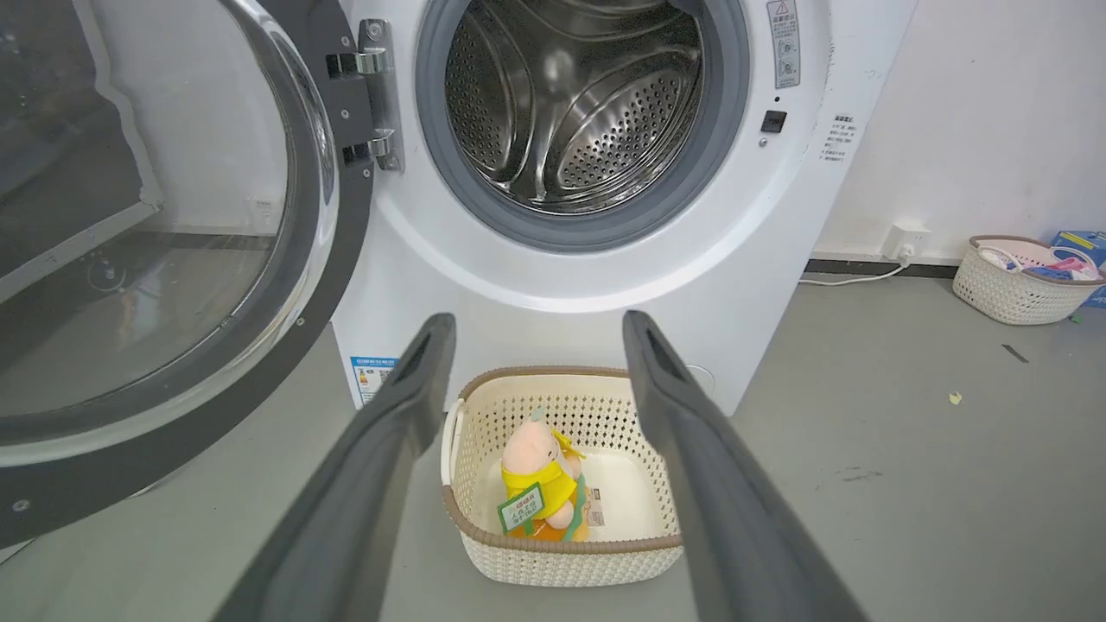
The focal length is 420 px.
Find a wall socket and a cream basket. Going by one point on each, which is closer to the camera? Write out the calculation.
Wall socket: at (908, 234), depth ≈ 108.7 cm
Cream basket: at (632, 549), depth ≈ 39.9 cm
Comparison: 39.9 < 108.7
Closer to the camera: cream basket
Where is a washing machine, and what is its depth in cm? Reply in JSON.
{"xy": [404, 191], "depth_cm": 47.7}
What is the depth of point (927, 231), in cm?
107.6
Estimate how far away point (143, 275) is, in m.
0.28
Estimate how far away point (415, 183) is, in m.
0.47
